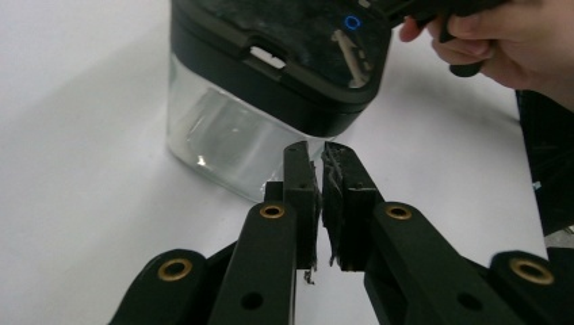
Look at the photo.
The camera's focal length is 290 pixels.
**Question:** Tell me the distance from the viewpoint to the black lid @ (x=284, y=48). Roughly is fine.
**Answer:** 3 inches.

